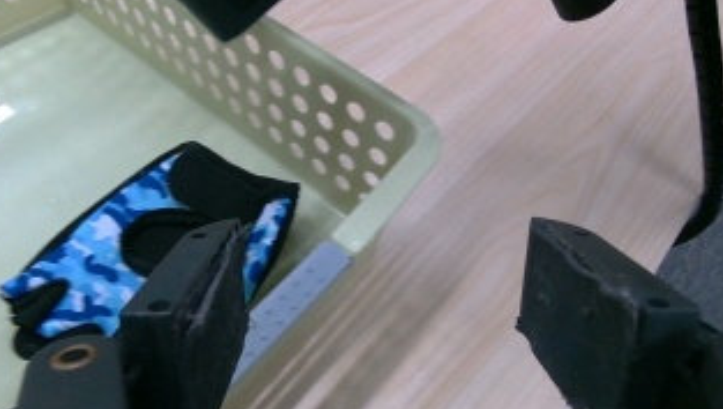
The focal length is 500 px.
> Compared to the spot at (638, 206), how much farther from the lens is the spot at (550, 10)?
10.2 centimetres.
> what is distance of the spot at (165, 10) to the camera
25.9 centimetres.
> the depth at the spot at (583, 405)?
8.1 centimetres.
> Let me know the depth of the spot at (493, 35).
36.7 centimetres.
> Guess how far the spot at (717, 266) is from the lens.
104.5 centimetres.
> Camera distance of the spot at (574, 313)?
8.4 centimetres.
> Report the point-to-point distance between the spot at (550, 10) and the spot at (165, 10).
28.7 centimetres.
